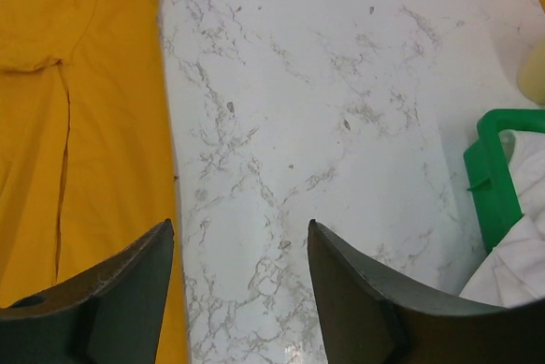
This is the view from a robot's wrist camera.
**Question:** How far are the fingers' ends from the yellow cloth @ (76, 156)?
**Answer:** The separation between the fingertips and the yellow cloth @ (76, 156) measures 0.285 meters.

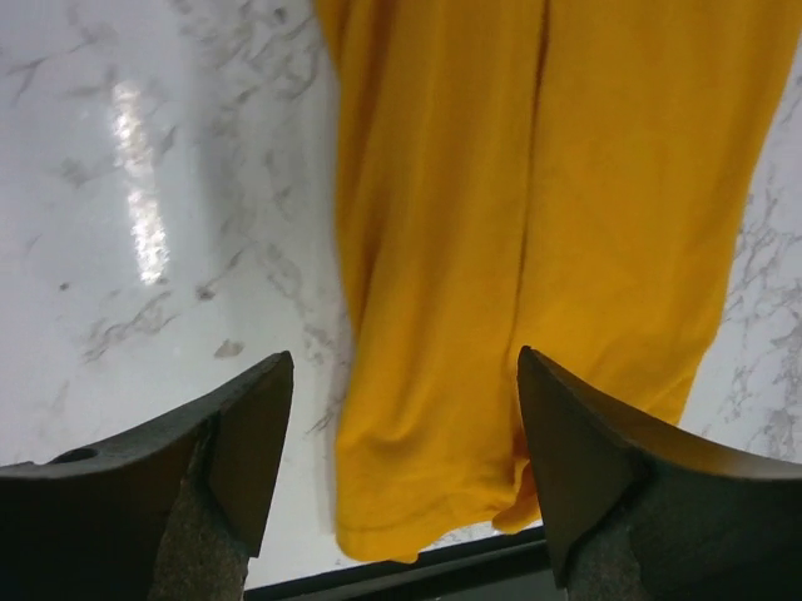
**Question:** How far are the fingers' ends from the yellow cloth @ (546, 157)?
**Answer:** The separation between the fingertips and the yellow cloth measures 0.101 meters.

